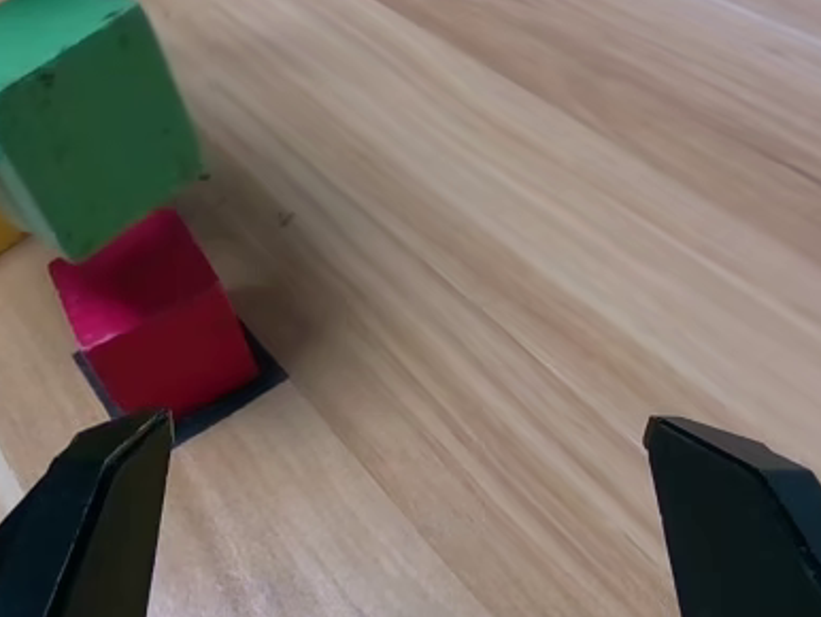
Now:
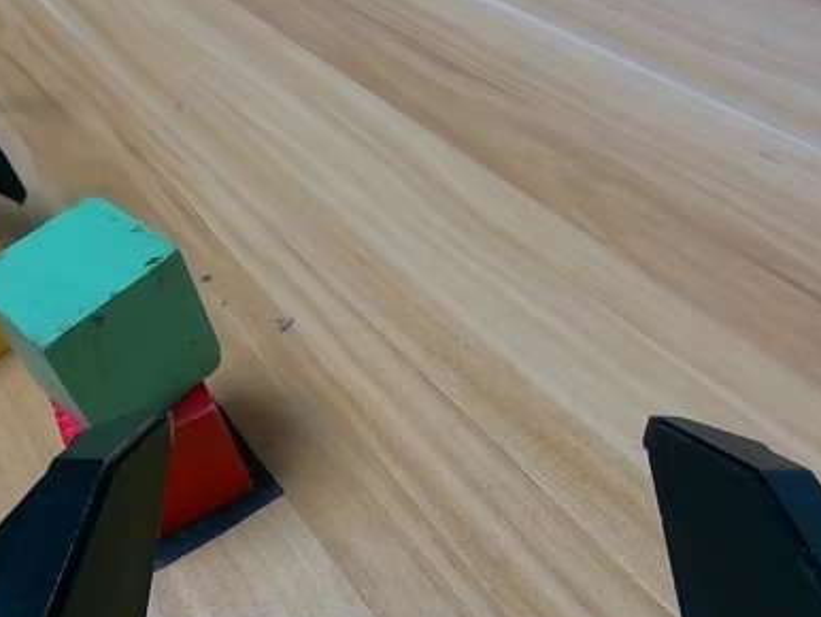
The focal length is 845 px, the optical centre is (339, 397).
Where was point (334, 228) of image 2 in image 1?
[334, 127]
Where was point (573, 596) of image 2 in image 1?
[579, 466]
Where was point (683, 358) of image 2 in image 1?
[687, 242]
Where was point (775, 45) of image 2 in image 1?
out of view
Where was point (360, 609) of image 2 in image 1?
[368, 483]
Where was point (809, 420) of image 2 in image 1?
[812, 297]
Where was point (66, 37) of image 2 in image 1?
out of view
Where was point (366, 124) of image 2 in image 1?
[364, 26]
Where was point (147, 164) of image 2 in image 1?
hidden
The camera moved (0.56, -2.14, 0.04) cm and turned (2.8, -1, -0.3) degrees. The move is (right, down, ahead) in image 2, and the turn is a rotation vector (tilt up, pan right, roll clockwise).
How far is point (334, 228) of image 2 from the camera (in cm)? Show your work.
In image 1: (334, 127)
Lens distortion: small
Without the rotation = (334, 127) rotated by (-2.8, 1, 0.3) degrees = (350, 172)
Parallax in y = 172 − 228 = -56 px
Pixels from centre = 172 − 397 = -225 px
Depth = (focal length × move down − pixels from centre × move ahead) / parallax = (845 × (-2.14) − (-225) × 0.04) / (-56) = (-1808.3 − (-9)) / (-56) = -1799.3 / (-56) = 32.1 cm
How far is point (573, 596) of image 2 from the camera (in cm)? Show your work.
In image 1: (579, 466)
Lens distortion: small
Without the rotation = (579, 466) rotated by (-2.8, 1, 0.3) degrees = (596, 510)
Parallax in y = 510 − 596 = -86 px
Pixels from centre = 510 − 397 = 113 px
Depth = (focal length × move down − pixels from centre × move ahead) / parallax = (845 × (-2.14) − 113 × 0.04) / (-86) = (-1808.3 − 4.52) / (-86) = -1812.82 / (-86) = 21.1 cm
